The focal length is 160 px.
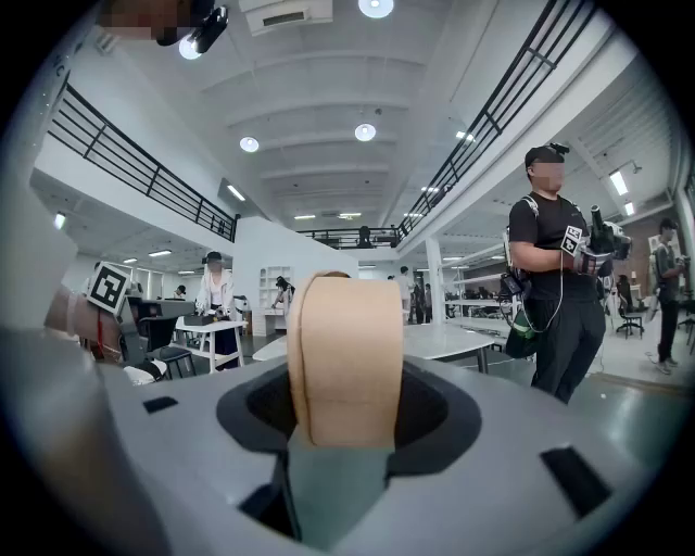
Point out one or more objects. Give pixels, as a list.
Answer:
- tan container [345, 358]

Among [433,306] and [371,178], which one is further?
[371,178]

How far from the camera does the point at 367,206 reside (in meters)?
8.22

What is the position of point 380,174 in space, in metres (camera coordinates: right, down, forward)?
(1.389, -4.165, 6.099)

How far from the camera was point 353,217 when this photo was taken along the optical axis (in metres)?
8.92

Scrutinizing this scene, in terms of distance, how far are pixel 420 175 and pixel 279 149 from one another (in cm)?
545.1

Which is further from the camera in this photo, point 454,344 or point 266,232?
point 266,232

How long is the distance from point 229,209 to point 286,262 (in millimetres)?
5383

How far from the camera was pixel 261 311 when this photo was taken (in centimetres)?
377.4

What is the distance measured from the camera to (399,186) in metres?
5.41

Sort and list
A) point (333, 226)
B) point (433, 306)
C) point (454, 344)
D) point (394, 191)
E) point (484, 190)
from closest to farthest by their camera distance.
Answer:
point (454, 344)
point (484, 190)
point (433, 306)
point (394, 191)
point (333, 226)

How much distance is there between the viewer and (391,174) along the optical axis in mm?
5813

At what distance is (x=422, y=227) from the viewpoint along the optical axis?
12.354 ft

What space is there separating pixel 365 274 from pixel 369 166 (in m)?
4.30

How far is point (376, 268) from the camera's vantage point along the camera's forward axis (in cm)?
661.0

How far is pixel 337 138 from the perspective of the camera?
450.3 cm

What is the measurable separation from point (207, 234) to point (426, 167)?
760.5 cm

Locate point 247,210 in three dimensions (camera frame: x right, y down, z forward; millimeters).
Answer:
(-5001, -3253, 7181)
